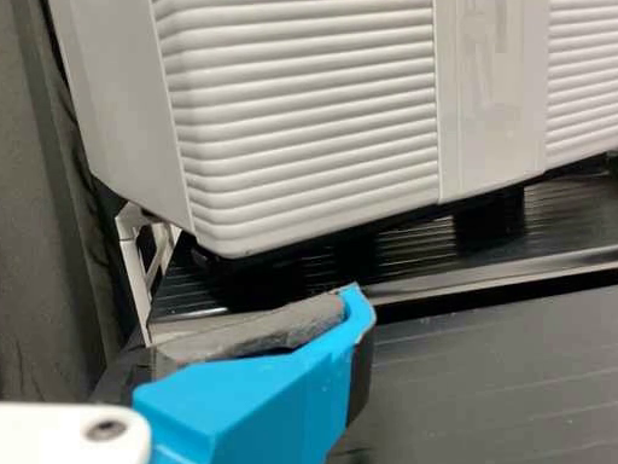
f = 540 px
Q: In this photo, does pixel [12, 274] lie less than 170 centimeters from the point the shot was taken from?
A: yes
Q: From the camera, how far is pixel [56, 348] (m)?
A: about 0.814 meters
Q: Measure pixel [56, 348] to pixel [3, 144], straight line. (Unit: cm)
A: about 31.0 centimeters
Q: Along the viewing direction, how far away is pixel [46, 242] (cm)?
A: about 79.6 centimeters
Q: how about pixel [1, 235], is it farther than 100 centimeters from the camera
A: no
